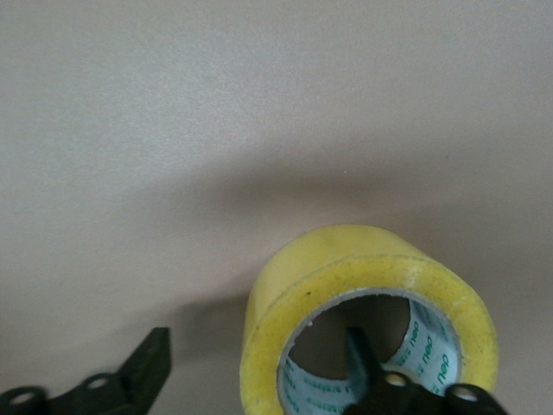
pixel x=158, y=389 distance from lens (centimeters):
13.8
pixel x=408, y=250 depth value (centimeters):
13.7
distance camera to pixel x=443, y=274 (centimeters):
12.6
